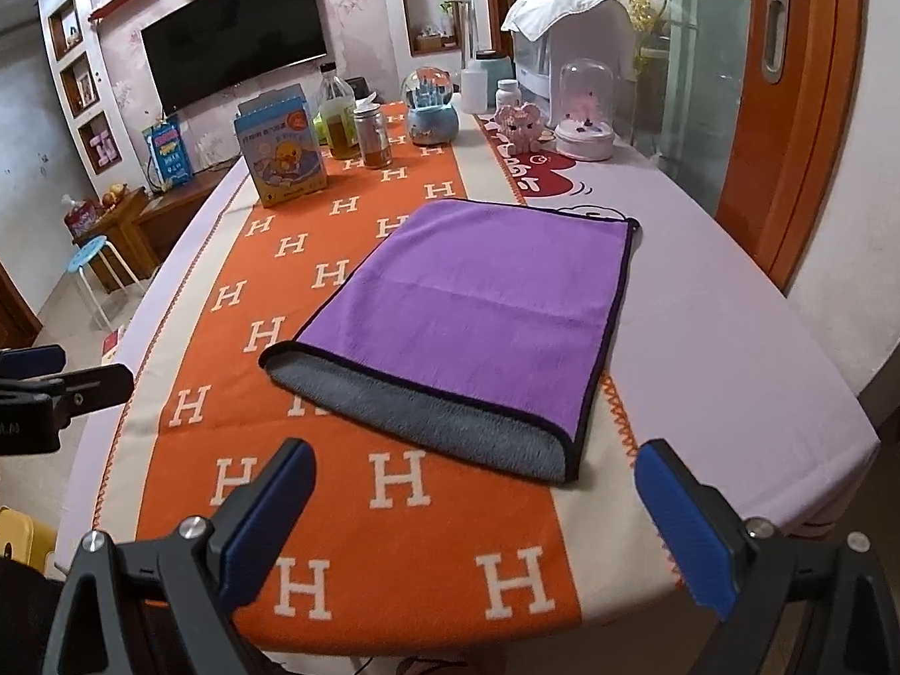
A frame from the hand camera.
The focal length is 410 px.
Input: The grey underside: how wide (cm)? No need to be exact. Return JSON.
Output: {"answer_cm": 4}
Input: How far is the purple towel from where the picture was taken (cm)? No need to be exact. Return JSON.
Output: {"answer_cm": 37}
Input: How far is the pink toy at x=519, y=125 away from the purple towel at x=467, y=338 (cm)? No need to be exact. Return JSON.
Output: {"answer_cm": 45}
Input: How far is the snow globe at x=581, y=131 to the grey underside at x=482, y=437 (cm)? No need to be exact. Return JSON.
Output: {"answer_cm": 55}
